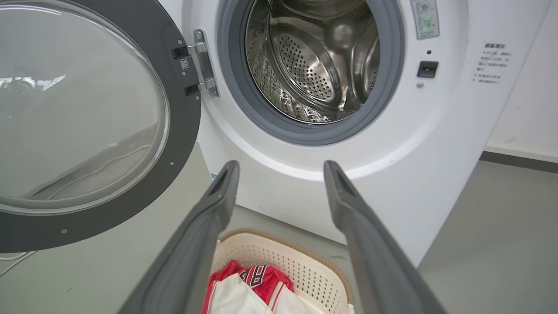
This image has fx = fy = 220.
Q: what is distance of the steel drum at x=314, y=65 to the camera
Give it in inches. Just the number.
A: 29.0
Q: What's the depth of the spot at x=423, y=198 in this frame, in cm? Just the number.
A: 38.6
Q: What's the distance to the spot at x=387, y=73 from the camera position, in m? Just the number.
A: 0.319
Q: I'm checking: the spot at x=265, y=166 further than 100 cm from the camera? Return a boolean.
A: False
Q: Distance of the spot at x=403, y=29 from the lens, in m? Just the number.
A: 0.286
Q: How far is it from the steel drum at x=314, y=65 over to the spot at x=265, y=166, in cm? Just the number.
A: 41.9
